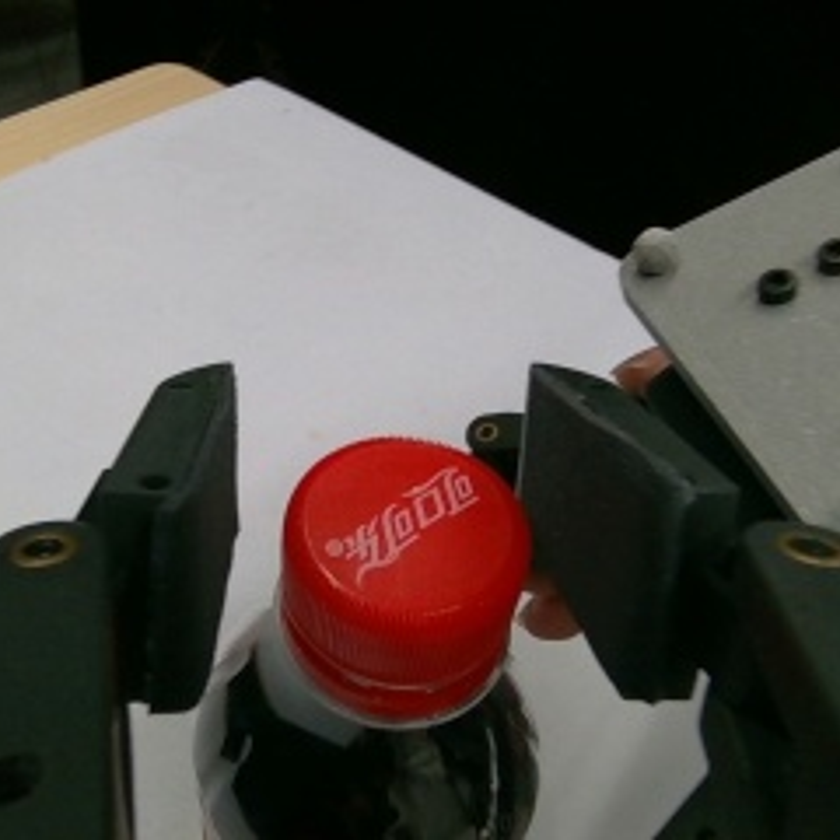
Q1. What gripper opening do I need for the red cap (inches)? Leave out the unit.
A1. 1.2

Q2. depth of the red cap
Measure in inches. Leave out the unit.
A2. 4.0

